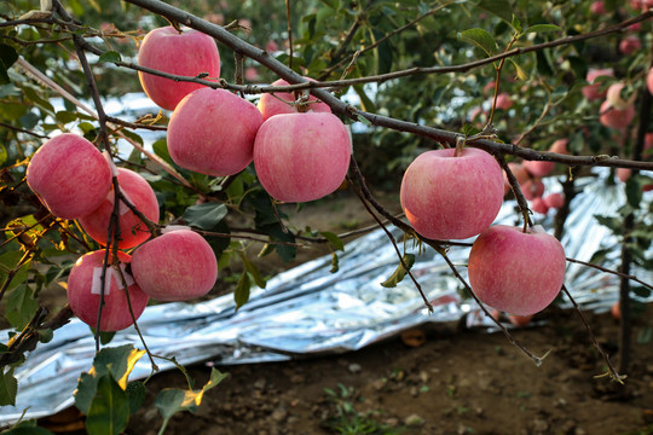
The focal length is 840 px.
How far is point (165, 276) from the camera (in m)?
0.766
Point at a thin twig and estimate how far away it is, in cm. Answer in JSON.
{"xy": [594, 340], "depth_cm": 77.5}
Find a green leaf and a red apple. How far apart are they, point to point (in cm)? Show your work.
Green leaf: pixel (105, 366), depth: about 62.2 cm
Red apple: pixel (452, 192), depth: about 67.4 cm
Gap in the image plane: about 29.5 cm
Depth gap = 67.4 - 62.2 = 5.2 cm
Straight-line distance = sqrt(gap in the image plane^2 + depth gap^2) = sqrt(29.5^2 + 5.2^2) = 30.0 cm
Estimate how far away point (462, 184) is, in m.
0.672
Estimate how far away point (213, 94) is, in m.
0.706
